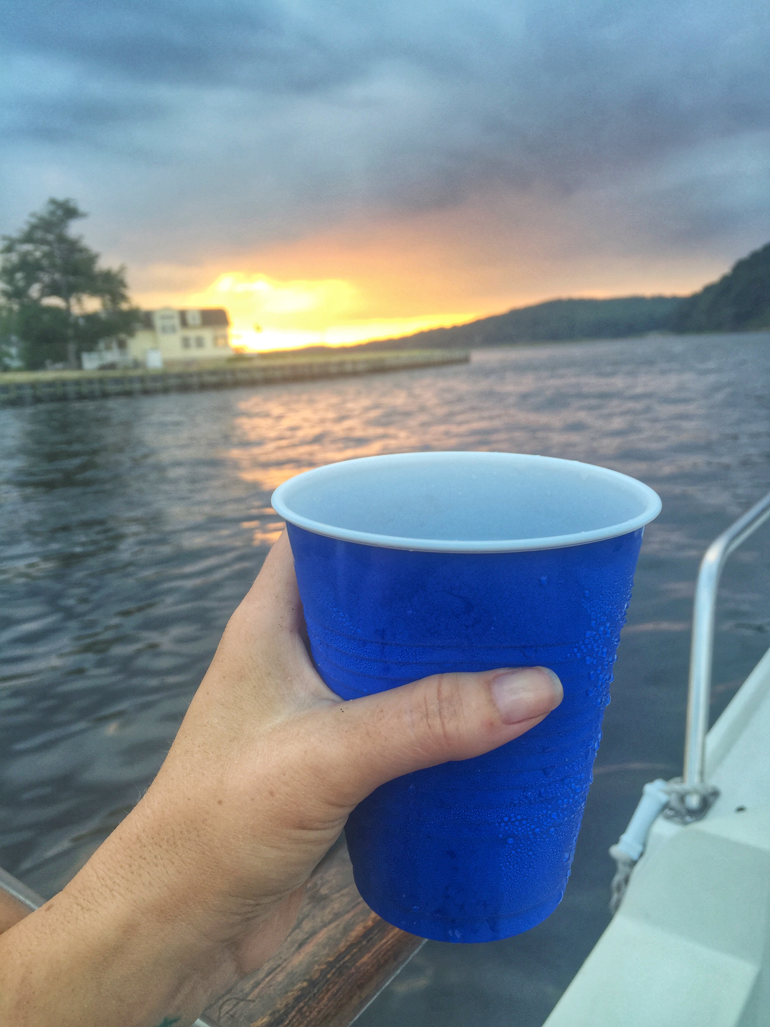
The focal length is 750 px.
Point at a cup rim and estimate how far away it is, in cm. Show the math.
Location: (468, 545)
Opposite edges: (274, 508), (659, 512)
Apparent span = sqrt((659 - 274)**2 + (512 - 508)**2) = 385 px
True span ~ 9.0 cm
Depth = focal length * true span / apparent span = 750 * 9.0 / 385 = 17.5 cm
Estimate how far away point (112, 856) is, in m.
0.211
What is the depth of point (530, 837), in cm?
20.5
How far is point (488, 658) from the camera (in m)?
0.181
